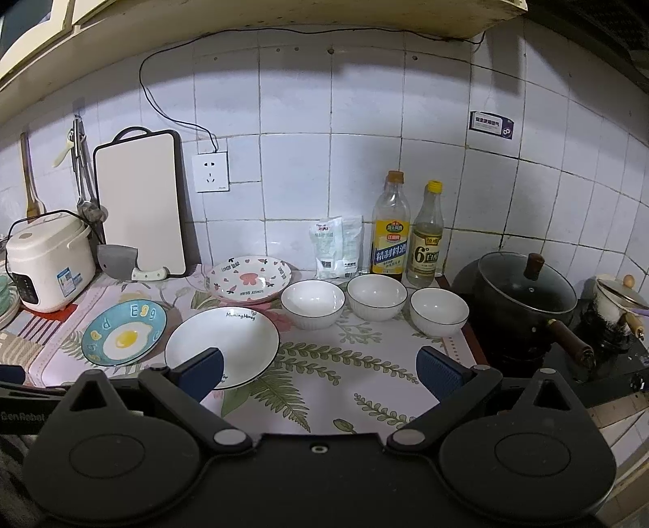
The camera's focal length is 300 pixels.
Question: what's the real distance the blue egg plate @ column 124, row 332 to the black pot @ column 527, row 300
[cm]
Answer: Estimated: 80.2 cm.

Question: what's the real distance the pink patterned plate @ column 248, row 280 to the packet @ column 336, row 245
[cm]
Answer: Estimated: 22.1 cm.

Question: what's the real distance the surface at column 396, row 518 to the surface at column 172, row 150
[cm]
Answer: Estimated: 72.7 cm.

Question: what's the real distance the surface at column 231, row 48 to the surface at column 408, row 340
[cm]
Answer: Estimated: 70.3 cm.

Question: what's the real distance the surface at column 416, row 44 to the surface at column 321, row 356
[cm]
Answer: Estimated: 65.7 cm.

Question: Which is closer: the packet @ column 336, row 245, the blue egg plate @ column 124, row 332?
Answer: It's the blue egg plate.

